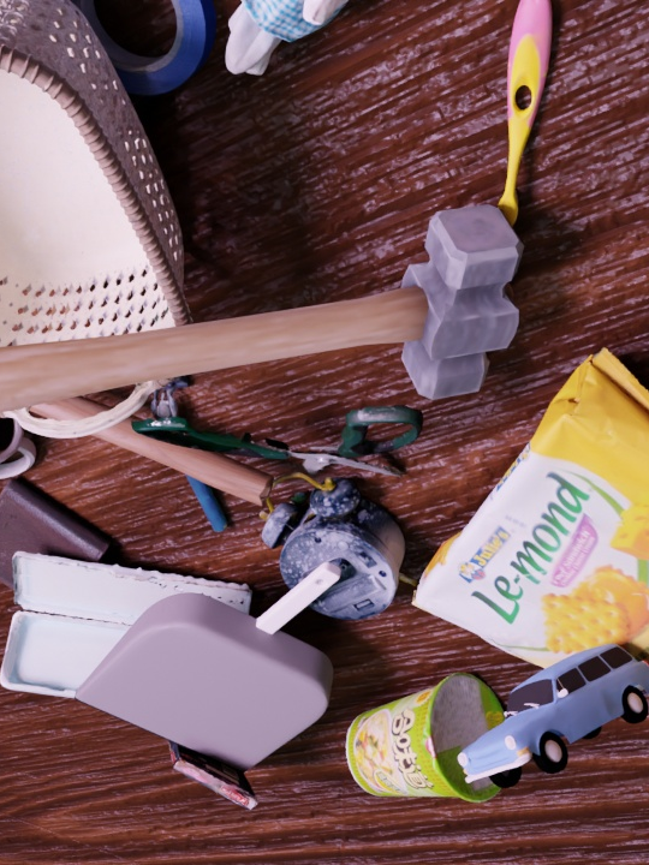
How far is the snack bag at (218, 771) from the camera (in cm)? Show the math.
Opposite edges: (169, 750), (255, 798)
True size ≈ 8.7 cm
Size in the image = sqrt((255 - 169)^2 + (798 - 750)^2) = 98 px
Focal length ≈ 1100 px
Depth = focal length * true size / size in the image = 1100 * 8.7 / 98 = 97.7 cm
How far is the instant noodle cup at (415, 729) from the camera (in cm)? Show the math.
Opposite edges: (352, 721), (503, 720)
True size ≈ 12.2 cm
Size in the image = sqrt((503 - 352)^2 + (721 - 720)^2) = 151 px
Depth = focal length * true size / size in the image = 1100 * 12.2 / 151 = 88.9 cm
